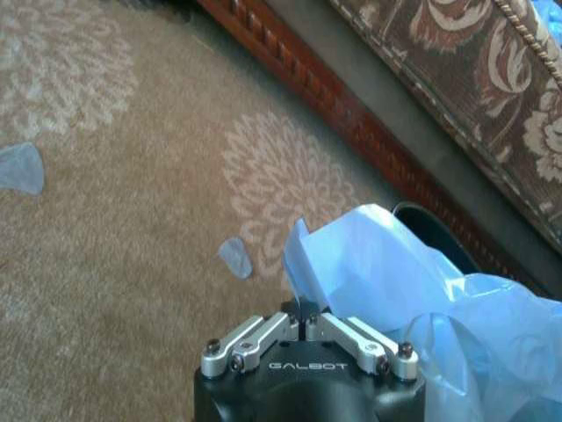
* **measured depth of the surface at x=353, y=243:** 18.5 cm.
* **nearer the camera, the surface at x=379, y=288 or the surface at x=368, y=108:** The surface at x=379, y=288.
* **measured depth of the surface at x=274, y=226:** 54.7 cm.
